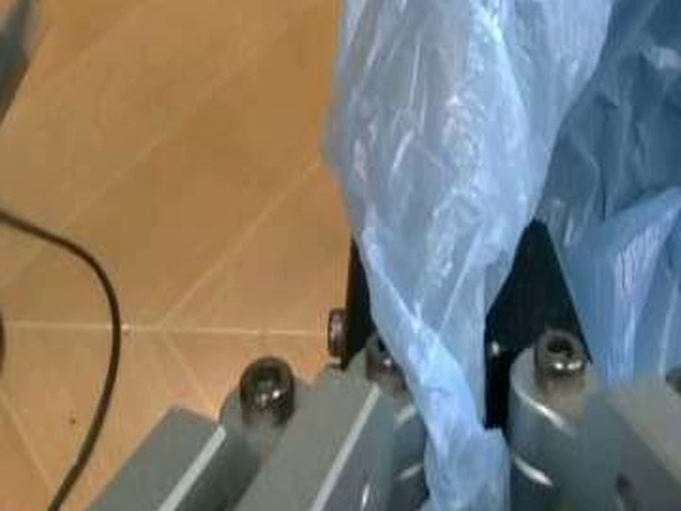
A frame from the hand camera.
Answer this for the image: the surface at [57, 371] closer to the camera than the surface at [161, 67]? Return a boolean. true
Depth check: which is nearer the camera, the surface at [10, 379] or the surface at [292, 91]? The surface at [10, 379] is the nearer one.
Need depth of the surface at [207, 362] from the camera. That's 63.1 centimetres.
